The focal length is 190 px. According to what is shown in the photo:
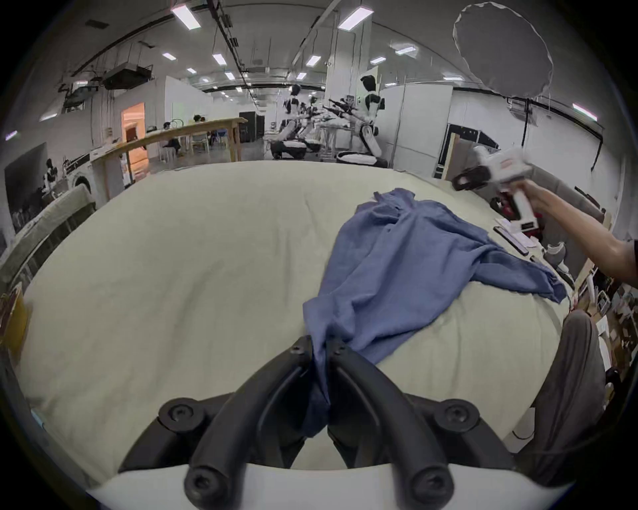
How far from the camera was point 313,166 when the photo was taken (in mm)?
812

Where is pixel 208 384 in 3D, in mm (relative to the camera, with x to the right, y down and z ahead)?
(-88, 103, 111)

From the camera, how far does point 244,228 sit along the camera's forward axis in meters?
0.30

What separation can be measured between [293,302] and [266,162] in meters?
0.88

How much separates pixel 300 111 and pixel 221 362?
395.7 cm

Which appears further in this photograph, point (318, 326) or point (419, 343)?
point (419, 343)

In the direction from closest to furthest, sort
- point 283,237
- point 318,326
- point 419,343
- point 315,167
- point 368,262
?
point 318,326, point 419,343, point 368,262, point 283,237, point 315,167

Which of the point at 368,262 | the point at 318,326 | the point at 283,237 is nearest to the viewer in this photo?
the point at 318,326

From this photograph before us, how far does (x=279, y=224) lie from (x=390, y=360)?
0.27 metres

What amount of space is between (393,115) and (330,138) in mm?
1582

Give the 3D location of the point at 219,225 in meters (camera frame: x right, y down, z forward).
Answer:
(-0.180, -0.054, 0.310)

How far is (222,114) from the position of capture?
1273 millimetres

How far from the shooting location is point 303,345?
0.10 metres

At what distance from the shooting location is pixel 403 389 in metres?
0.12

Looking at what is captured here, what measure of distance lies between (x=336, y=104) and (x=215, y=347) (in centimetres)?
254.4

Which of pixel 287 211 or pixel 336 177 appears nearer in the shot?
pixel 287 211

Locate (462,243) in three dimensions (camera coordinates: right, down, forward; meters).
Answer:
(0.258, -0.022, 0.278)

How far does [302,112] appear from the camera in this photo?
9.523 feet

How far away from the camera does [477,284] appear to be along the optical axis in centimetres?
23.6

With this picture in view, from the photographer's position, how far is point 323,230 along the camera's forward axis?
317 millimetres

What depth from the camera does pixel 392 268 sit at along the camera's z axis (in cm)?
22.2

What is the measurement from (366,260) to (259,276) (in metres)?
0.13

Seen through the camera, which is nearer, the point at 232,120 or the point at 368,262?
the point at 368,262
